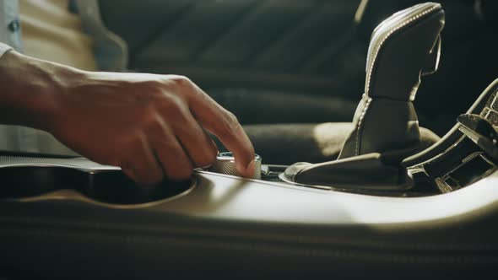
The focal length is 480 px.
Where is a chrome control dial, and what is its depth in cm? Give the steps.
Pixel: (230, 165)
Edge pixels: (213, 164), (260, 168)
Span in pixels = √((260 − 213)² + (168 − 164)²) = 47 px
Real span ≈ 4.2 cm
Distance from the camera = focal length × real span ÷ span in pixels = 480 × 4.2 ÷ 47 = 42.9 cm
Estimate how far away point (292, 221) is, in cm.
33.6
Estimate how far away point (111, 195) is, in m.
0.399
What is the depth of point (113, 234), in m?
0.338
